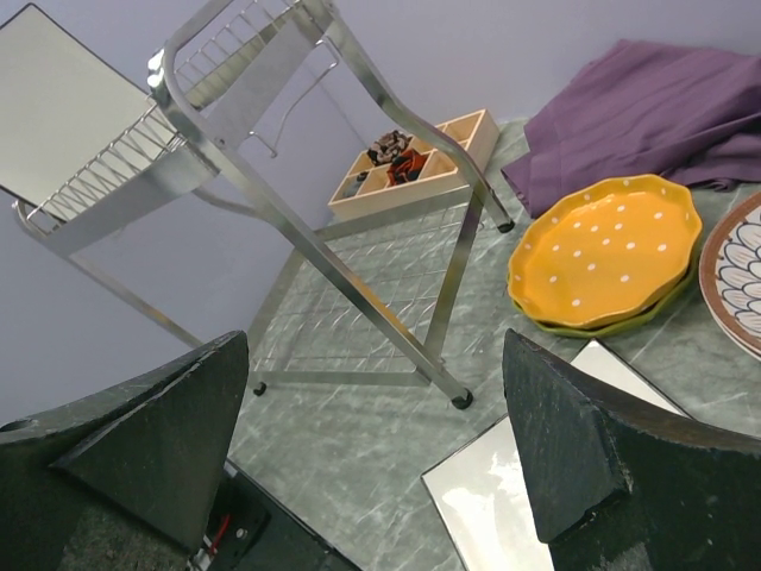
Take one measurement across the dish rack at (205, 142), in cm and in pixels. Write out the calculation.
Physical span ≈ 34.5 cm
Edges: (150, 89), (443, 363)
Apparent span = sqrt((443 - 150)^2 + (363 - 89)^2) = 401 px
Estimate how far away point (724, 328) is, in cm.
35.5
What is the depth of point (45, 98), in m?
0.554
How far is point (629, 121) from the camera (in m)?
0.571
